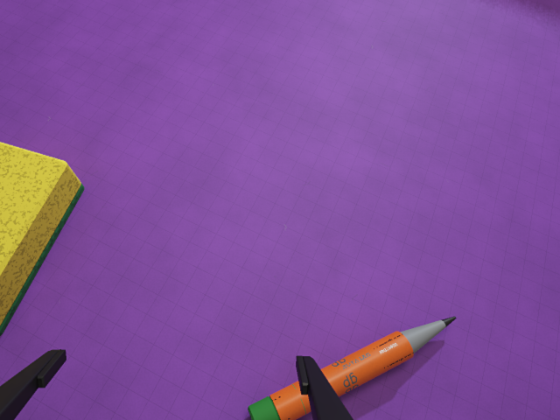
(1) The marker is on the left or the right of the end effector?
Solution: right
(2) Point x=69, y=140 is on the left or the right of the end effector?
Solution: left
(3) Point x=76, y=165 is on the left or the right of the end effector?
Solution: left
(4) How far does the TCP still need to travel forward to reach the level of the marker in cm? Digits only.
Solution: 6.3
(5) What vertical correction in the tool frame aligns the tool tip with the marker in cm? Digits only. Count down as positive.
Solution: 5.2
